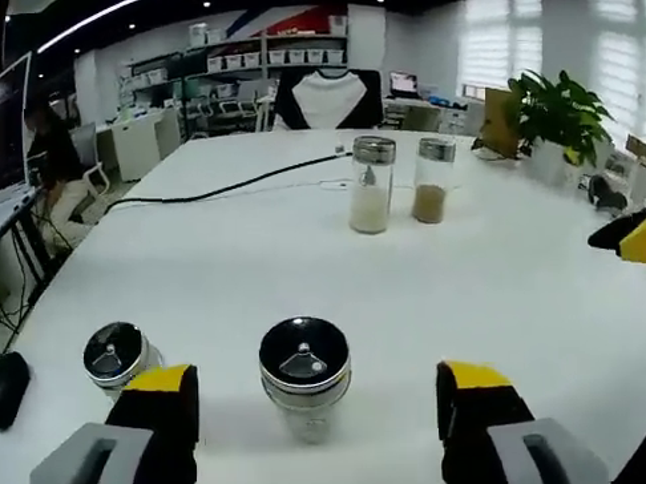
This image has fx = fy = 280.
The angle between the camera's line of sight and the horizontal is 33 degrees.
